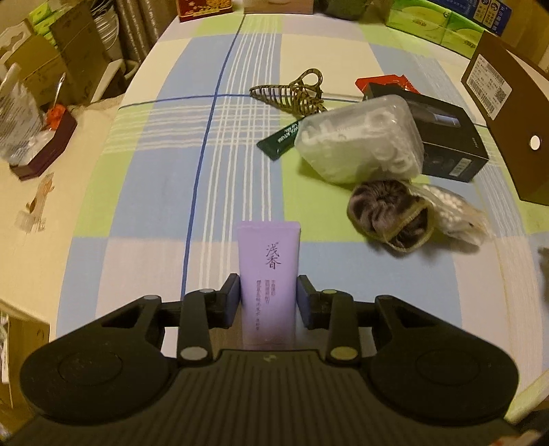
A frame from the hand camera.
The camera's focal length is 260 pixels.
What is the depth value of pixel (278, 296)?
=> The distance between the lens and pixel (278, 296) is 0.128 m.
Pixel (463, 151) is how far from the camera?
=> Pixel (463, 151) appears at a camera distance of 0.179 m.
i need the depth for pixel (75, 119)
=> Seen from the camera, pixel (75, 119) lies at a depth of 0.646 m.
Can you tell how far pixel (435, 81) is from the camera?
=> Pixel (435, 81) lies at roughly 0.293 m from the camera.
